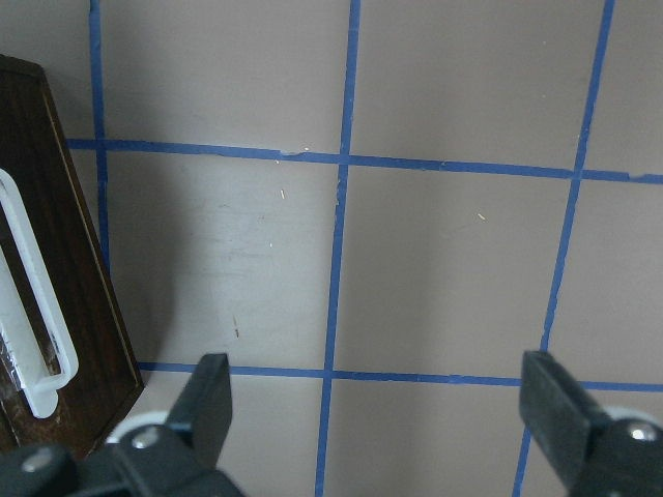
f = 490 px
Which way is the handle from the fingertips, left or right, and how far?
a) right: 231mm b) left: 231mm
b)
Work out how far the handle is from the camera's viewpoint.
a) 180mm b) 671mm c) 94mm d) 348mm
d)
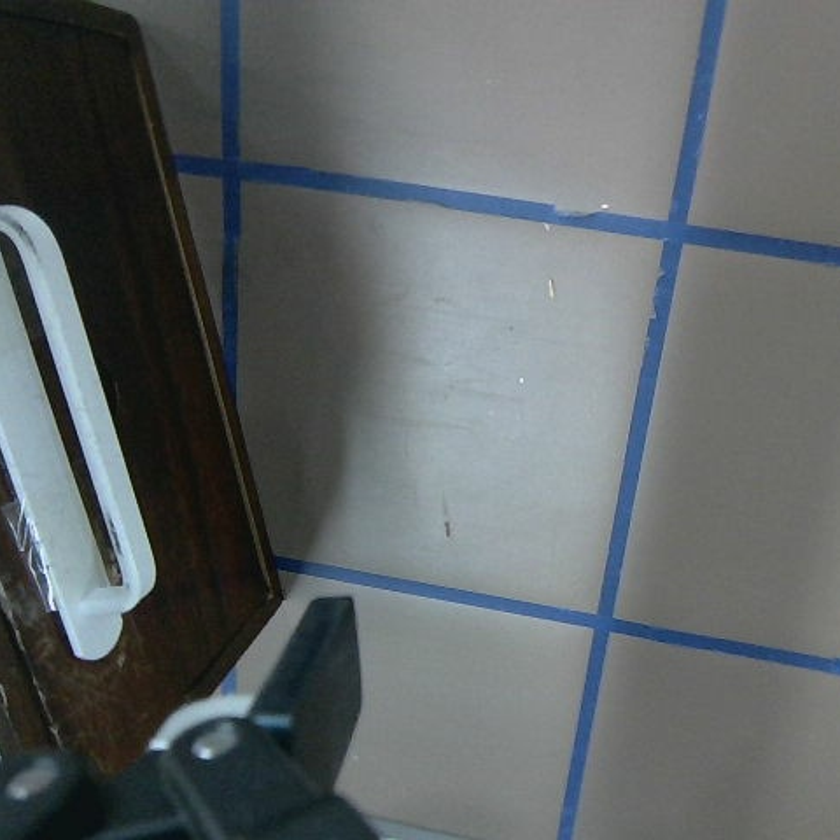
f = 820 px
Which way is the handle from the fingertips, left or right, and how far?
a) left: 208mm b) right: 208mm
a)
Work out how far the handle is from the camera's viewpoint.
a) 72mm b) 153mm c) 688mm d) 324mm
d)
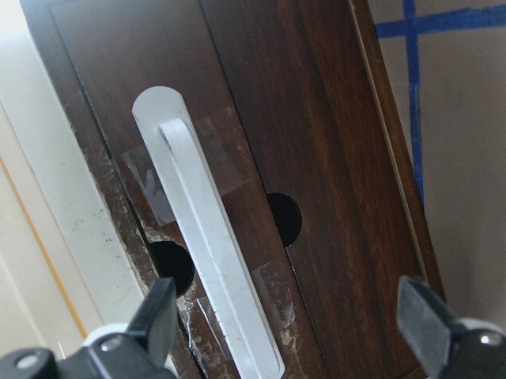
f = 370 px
Which way is the handle from the fingertips, left or right, and how far?
a) right: 69mm b) left: 69mm
b)
Work out how far the handle is from the camera's viewpoint.
a) 211mm b) 101mm
a)
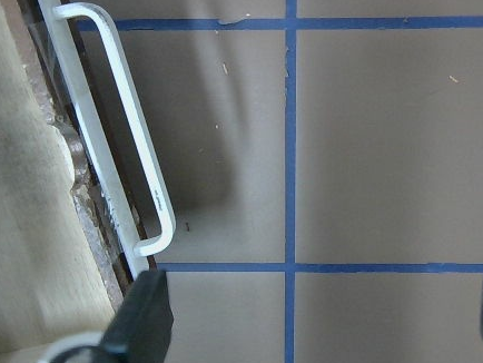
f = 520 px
Which way is the handle at pixel (x=57, y=13) from the fingertips, left or right, and how far?
a) left: 150mm b) right: 150mm
a)
Work out how far the handle at pixel (x=57, y=13) is from the camera's viewpoint.
a) 305mm b) 480mm
a)
